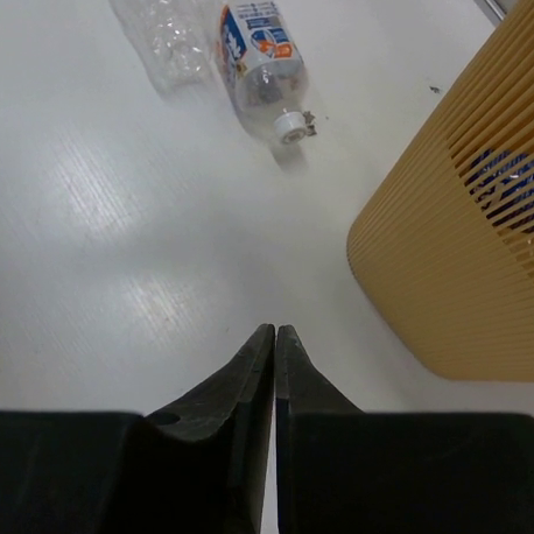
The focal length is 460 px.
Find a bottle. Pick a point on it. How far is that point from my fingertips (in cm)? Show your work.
Where the fingertips would meet: pixel (275, 335), depth ≈ 14.9 cm
Bottle: pixel (261, 61), depth ≈ 40.4 cm
Forward = object depth − fingertip depth = 40.4 − 14.9 = 25.5 cm
Right of the fingertips ≈ -2.3 cm
Down from the fingertips ≈ -21.0 cm
Distance = √(forward² + right² + down²) = √(25.5² + (-2.3)² + (-21.0)²) = 33.1 cm
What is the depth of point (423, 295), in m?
0.341
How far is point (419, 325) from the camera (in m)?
0.377
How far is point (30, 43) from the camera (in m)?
0.422
